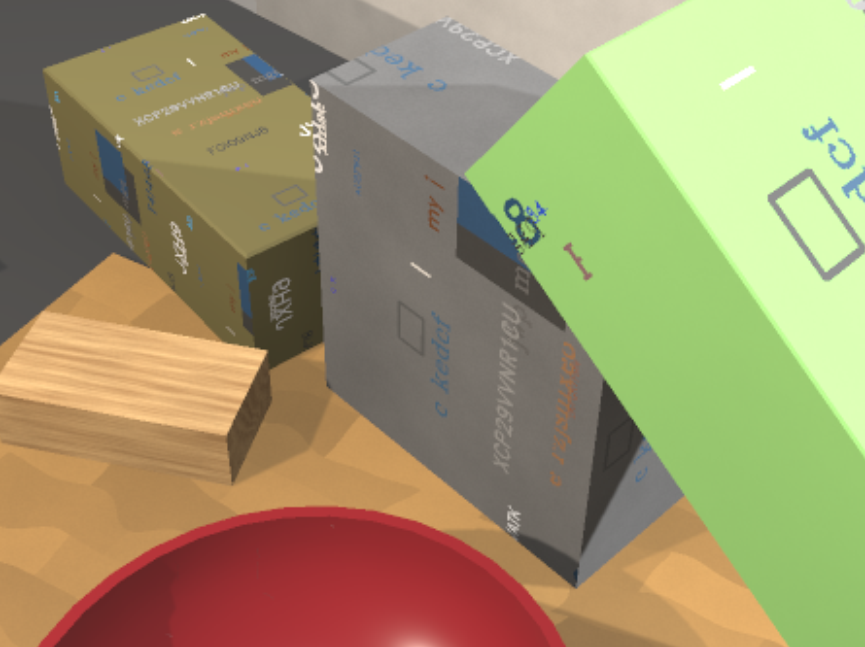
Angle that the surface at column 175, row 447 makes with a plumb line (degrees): 0
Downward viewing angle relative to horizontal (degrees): 43
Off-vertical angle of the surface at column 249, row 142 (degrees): 90
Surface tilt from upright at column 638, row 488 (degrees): 0
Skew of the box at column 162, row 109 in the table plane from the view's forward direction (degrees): 39
